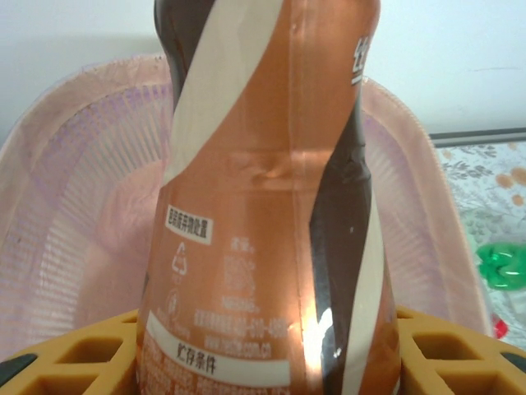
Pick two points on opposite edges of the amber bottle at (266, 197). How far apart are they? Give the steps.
Real size ≈ 4.2 cm
Edge pixels: (159, 197), (372, 197)
Size in pixels = 372 − 159 = 213 px
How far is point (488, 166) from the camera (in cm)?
57.4
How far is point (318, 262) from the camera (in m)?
0.055
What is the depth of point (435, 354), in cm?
7.1
